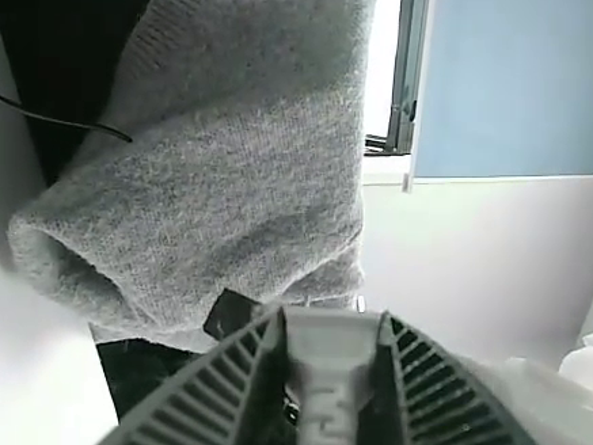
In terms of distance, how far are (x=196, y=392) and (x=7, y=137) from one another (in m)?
0.353

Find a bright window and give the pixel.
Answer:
(395,60)

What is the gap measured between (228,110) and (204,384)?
27.0 centimetres

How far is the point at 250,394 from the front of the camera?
0.332 ft

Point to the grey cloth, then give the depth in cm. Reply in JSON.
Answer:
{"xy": [249, 88], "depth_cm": 35.3}

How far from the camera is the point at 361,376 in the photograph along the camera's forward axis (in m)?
0.112

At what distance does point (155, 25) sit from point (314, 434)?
0.299 metres

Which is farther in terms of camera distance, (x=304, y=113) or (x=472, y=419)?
(x=304, y=113)

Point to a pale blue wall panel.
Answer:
(558, 19)

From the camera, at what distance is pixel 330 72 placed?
36.0cm

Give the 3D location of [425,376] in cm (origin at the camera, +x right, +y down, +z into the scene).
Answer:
(2.2, 2.6, 10.3)

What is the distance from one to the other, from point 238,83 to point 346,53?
2.61 inches

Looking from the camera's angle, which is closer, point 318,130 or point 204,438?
point 204,438

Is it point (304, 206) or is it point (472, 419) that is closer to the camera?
point (472, 419)

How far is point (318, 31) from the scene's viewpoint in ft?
1.152

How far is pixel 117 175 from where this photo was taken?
35.4 cm

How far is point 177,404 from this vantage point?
9.7 cm

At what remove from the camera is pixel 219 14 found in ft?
1.133

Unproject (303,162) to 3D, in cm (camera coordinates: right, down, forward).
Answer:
(0.4, -3.8, 38.3)

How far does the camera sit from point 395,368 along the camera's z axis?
0.346ft
